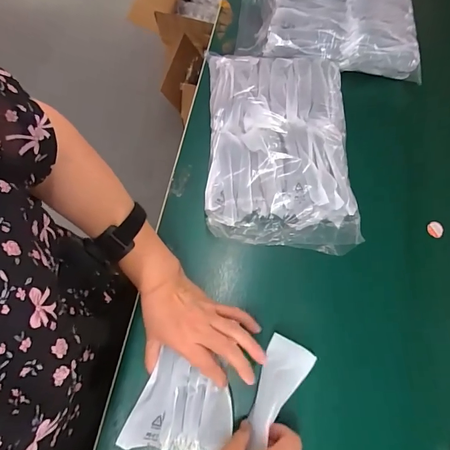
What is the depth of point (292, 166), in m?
0.495
